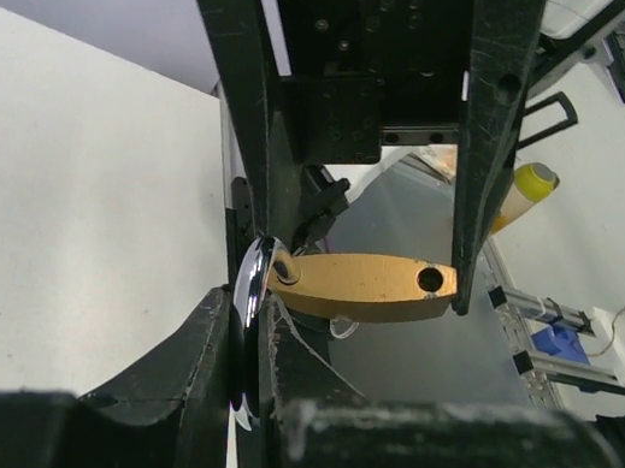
1. How far does the camera sit from the spot at (158, 247) in centimeters? Return JSON.
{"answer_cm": 54.8}
2. dist the spot at (121, 9) to the spot at (189, 367) in centimeters? Return JSON.
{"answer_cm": 72.1}
3. How far off is the spot at (119, 292) from whoever took this picture in centimeters? Return JSON.
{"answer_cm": 49.0}
4. What's the distance from my viewpoint to the spot at (189, 367) in centimeters? Return JSON.
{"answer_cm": 8.7}
5. Estimate the distance from the camera to the spot at (525, 240). Give it in centimeters. Return JSON.
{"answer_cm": 266.8}
